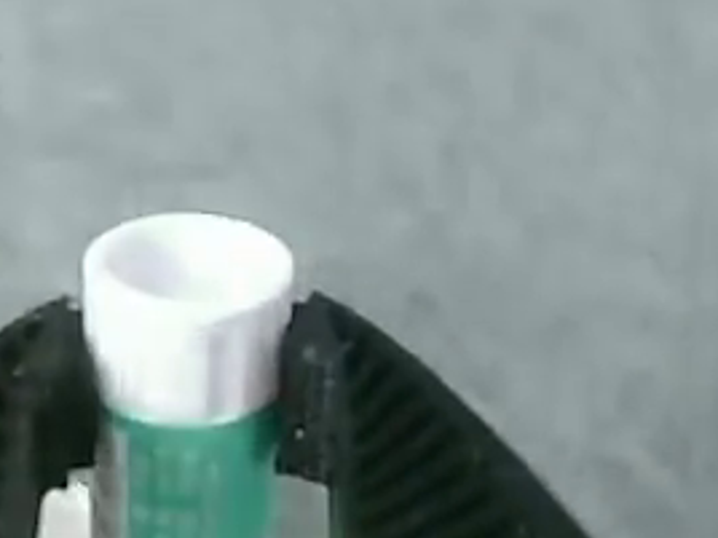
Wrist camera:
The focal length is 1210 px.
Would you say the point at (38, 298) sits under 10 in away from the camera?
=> No.
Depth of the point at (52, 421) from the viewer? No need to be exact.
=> 5 in.
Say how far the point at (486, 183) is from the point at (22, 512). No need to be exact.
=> 10 in.
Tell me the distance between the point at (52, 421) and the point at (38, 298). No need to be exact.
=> 9 in.
